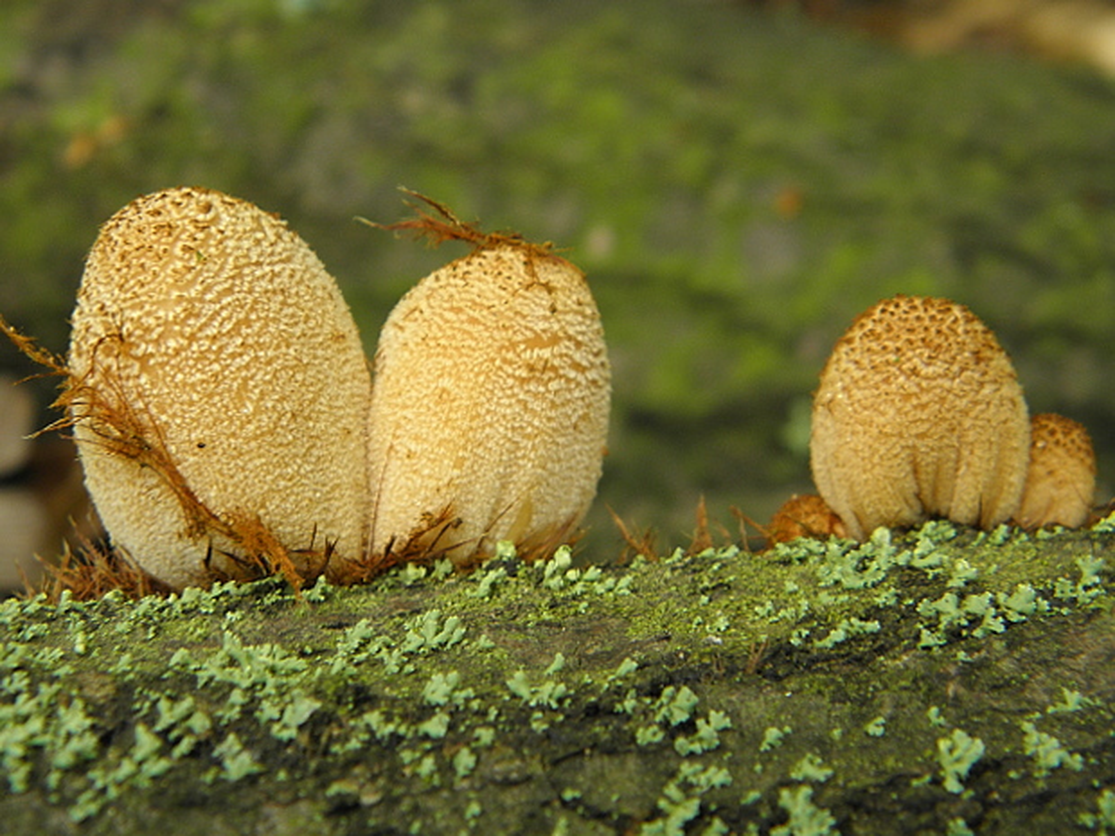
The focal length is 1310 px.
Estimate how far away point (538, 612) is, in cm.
8.7
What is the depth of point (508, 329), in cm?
9.2
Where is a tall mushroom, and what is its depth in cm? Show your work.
Pixel: (216, 391)
Edges: (169, 189), (263, 567)
Size in pixels = √((263 - 169)² + (567 - 189)²) = 390 px
True size ≈ 2.7 cm
Distance from the camera = focal length × true size / size in pixels = 1310 × 2.7 / 390 = 9.1 cm
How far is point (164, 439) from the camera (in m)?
0.089
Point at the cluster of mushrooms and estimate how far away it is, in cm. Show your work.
Pixel: (464, 405)
Edges: (69, 383), (1090, 448)
Size in pixels = √((1090 - 69)² + (448 - 383)²) = 1023 px
True size ≈ 7.2 cm
Distance from the camera = focal length × true size / size in pixels = 1310 × 7.2 / 1023 = 9.2 cm
